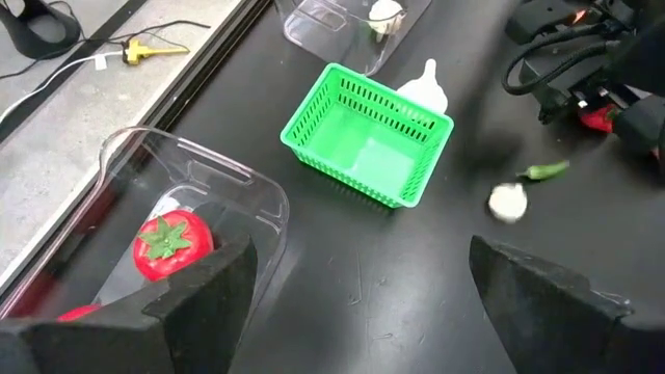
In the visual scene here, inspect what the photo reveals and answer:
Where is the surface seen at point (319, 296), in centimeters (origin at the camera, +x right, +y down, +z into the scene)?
(-1.6, 11.0, 34.7)

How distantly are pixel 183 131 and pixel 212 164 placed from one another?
0.138 meters

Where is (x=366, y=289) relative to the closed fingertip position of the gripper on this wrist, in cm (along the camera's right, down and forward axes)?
(2.2, 8.4, 24.2)

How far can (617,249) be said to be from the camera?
0.376 m

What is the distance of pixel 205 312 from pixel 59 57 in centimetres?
190.3

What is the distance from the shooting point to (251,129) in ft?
1.337

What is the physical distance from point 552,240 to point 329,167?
26.4cm

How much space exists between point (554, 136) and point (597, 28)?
0.163 meters

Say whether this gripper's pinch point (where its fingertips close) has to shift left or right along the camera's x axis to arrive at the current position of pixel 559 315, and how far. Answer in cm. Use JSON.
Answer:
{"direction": "right", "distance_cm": 3.7}

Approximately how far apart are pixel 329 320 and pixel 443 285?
12.5 cm

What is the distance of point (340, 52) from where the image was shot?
413 mm

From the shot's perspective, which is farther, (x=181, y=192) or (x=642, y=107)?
(x=181, y=192)

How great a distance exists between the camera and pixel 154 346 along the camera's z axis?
0.056 m

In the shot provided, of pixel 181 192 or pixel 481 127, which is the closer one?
pixel 181 192

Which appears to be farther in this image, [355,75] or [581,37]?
[355,75]

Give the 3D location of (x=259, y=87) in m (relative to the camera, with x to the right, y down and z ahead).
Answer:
(-0.097, -0.131, 0.427)

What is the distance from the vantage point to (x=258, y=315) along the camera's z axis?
339 millimetres

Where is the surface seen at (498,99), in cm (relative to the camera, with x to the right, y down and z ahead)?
(21.3, -11.9, 43.7)

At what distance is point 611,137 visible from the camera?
1.393ft

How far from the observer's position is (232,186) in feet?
1.097

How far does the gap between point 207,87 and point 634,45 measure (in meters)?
0.421

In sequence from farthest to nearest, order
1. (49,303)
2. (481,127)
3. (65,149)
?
(65,149)
(481,127)
(49,303)

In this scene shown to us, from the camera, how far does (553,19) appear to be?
0.327 m

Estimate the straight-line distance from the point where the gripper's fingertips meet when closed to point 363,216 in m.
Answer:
0.269

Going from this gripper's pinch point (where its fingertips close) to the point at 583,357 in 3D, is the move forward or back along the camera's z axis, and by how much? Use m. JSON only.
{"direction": "back", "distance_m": 0.046}

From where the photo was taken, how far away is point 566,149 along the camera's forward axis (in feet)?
1.366

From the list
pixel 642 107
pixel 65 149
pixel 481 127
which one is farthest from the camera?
pixel 65 149
